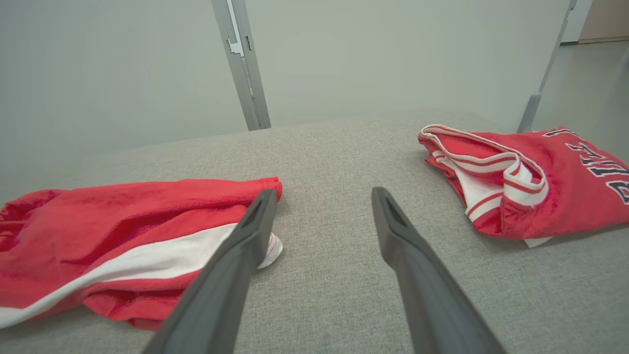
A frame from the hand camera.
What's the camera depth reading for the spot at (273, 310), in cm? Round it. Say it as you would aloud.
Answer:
eighteen centimetres
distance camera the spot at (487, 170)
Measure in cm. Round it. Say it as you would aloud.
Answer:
twenty-two centimetres
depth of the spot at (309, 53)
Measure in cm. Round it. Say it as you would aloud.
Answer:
sixty-seven centimetres
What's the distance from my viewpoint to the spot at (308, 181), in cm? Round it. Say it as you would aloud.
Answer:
twenty-nine centimetres
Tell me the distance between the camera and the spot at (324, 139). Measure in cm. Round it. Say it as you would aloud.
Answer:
thirty-eight centimetres
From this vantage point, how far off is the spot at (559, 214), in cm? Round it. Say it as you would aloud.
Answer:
seventeen centimetres
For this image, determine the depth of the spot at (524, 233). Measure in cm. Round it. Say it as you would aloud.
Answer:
eighteen centimetres
